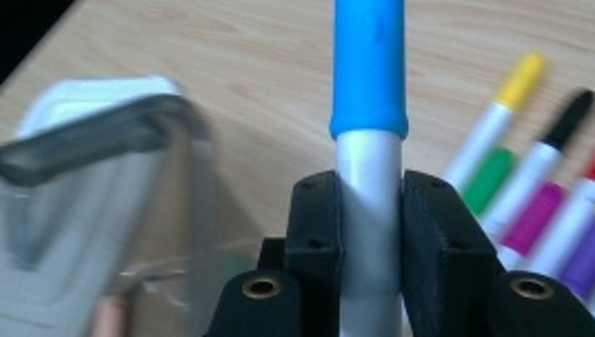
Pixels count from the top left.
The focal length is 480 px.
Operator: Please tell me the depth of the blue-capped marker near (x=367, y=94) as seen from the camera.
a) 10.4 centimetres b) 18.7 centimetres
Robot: a) 10.4 centimetres
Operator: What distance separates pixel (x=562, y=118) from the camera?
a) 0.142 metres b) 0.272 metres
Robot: b) 0.272 metres
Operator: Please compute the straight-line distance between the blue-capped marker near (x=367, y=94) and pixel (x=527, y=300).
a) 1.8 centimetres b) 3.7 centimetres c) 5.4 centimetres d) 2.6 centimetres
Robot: c) 5.4 centimetres
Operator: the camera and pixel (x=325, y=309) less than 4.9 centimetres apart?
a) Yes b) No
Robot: b) No
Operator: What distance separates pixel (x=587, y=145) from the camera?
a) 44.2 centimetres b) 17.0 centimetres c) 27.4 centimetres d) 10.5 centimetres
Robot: c) 27.4 centimetres
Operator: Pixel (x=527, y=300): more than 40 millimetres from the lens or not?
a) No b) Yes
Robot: b) Yes
